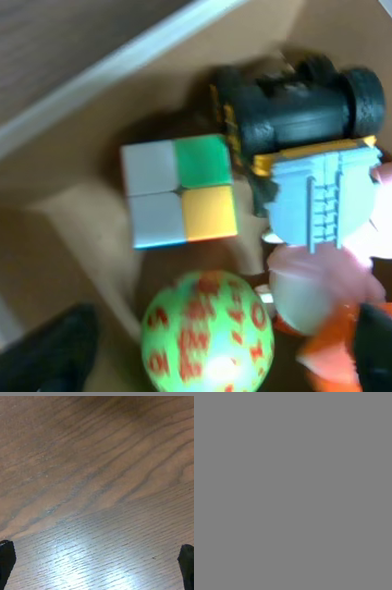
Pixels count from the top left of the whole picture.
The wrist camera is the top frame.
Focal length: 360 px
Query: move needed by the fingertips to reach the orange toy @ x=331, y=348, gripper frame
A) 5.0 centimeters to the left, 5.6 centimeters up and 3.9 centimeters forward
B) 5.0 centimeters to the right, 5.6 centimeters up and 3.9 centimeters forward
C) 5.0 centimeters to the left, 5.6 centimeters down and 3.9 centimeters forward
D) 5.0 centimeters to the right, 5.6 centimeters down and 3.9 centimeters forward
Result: D)
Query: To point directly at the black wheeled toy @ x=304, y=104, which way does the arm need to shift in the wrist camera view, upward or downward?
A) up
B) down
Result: A)
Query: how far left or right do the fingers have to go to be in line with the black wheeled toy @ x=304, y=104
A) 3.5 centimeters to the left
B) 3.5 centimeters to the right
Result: B)
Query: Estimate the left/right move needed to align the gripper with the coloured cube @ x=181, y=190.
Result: 1.7 centimeters to the left
